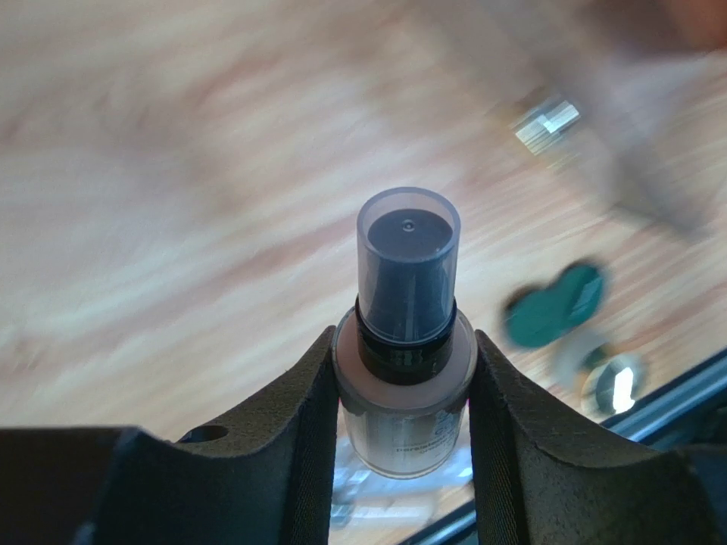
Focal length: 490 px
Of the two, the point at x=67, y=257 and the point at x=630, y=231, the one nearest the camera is the point at x=67, y=257.
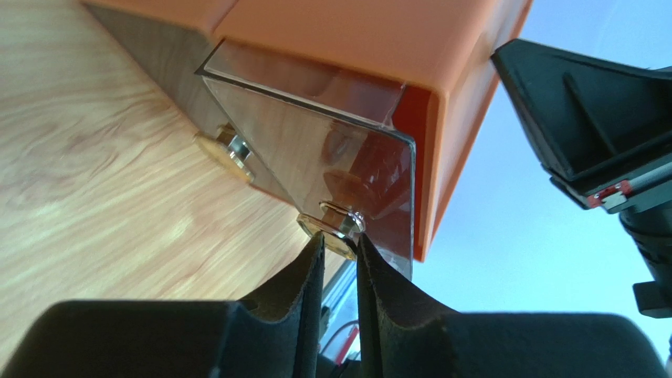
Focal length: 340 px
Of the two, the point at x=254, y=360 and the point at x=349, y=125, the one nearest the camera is the point at x=254, y=360.
